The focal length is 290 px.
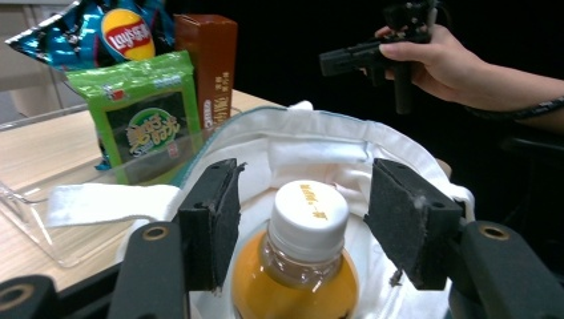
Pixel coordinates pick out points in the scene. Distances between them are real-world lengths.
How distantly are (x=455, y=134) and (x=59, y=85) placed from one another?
6.058 feet

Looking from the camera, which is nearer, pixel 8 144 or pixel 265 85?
pixel 8 144

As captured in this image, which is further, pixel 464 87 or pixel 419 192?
pixel 464 87

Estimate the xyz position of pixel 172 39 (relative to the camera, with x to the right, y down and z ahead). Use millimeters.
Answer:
(-134, -147, 352)

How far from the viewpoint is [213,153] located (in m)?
0.222

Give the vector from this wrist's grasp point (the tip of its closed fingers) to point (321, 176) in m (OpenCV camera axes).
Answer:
(0.038, 0.013, 0.235)

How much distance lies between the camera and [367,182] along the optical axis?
330 millimetres

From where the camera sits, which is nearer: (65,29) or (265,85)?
(65,29)

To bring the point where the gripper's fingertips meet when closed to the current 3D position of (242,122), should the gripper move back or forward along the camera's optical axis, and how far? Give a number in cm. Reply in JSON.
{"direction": "forward", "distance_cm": 12.1}

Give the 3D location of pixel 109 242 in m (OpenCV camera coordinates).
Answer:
(-0.172, 0.083, 0.286)

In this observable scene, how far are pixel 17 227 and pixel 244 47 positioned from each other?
123.5 cm

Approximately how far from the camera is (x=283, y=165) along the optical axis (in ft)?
1.020

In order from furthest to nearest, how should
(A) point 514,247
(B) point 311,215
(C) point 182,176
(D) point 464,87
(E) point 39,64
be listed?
(E) point 39,64 → (D) point 464,87 → (C) point 182,176 → (B) point 311,215 → (A) point 514,247

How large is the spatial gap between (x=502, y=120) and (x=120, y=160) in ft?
1.494

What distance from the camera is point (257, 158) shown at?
288 millimetres

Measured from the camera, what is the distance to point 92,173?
371mm

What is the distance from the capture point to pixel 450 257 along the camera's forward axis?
0.072 meters

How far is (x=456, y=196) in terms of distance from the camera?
0.259m

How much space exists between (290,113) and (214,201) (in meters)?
0.201

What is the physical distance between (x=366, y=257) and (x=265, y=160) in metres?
0.144

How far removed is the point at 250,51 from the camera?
1354 millimetres

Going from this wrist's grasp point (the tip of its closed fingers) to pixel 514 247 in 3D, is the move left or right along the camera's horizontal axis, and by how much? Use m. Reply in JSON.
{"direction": "right", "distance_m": 0.040}

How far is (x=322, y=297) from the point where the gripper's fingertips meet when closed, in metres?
0.050

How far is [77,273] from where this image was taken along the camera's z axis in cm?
25.6

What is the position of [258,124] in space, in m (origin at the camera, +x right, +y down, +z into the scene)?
(-0.021, -0.031, 0.257)

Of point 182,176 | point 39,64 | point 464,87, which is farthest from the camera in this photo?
point 39,64
